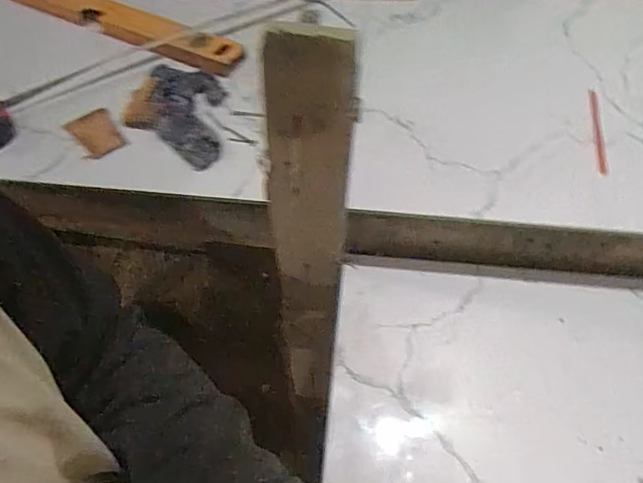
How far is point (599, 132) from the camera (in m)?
0.700
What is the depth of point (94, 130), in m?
0.694
